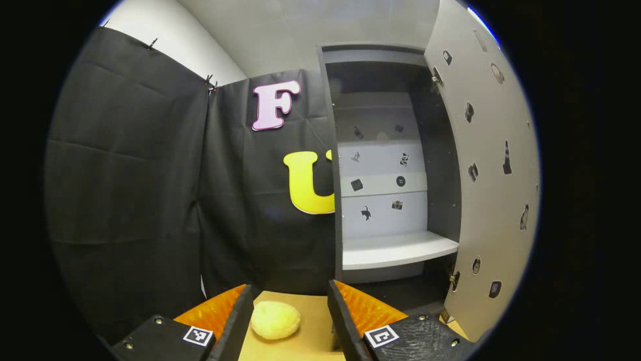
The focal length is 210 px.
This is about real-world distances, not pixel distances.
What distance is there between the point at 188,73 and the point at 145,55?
1.398ft

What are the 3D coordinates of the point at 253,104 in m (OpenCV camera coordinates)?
(-0.398, -0.535, 1.151)

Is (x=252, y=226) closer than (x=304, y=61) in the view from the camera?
Yes

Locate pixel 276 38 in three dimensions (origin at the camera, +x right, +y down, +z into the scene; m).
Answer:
(-0.463, -2.058, 2.029)

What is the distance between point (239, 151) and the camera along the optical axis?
1105 mm

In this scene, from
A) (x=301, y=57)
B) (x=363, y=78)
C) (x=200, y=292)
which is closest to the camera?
(x=363, y=78)

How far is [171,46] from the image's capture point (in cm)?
112.1

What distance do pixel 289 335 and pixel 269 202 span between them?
717 mm

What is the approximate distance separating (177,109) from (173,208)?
718 mm

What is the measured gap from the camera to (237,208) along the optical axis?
3.425ft

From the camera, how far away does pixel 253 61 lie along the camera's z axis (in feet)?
8.068

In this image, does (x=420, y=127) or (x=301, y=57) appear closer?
(x=420, y=127)

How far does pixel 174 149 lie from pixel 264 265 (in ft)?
3.015

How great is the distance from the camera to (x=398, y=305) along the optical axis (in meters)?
0.523

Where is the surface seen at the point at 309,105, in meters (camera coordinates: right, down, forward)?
(-0.050, -0.471, 1.091)

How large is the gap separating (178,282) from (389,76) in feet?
4.805

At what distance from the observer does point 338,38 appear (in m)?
2.014

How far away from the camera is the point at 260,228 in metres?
1.010

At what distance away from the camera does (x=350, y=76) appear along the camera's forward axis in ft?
2.007

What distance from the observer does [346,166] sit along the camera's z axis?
0.757 meters

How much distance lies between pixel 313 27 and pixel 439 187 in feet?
8.011

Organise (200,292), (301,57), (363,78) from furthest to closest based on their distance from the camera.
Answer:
(301,57)
(200,292)
(363,78)
